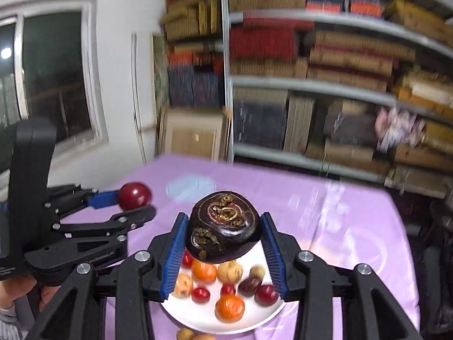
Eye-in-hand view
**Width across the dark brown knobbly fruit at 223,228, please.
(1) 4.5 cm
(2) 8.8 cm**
(1) 4.5 cm

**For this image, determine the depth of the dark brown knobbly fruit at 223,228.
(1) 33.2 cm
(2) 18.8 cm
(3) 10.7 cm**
(3) 10.7 cm

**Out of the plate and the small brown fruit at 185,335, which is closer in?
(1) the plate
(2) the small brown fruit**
(2) the small brown fruit

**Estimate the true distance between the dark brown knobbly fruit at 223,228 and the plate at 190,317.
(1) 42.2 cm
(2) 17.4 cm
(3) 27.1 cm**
(3) 27.1 cm

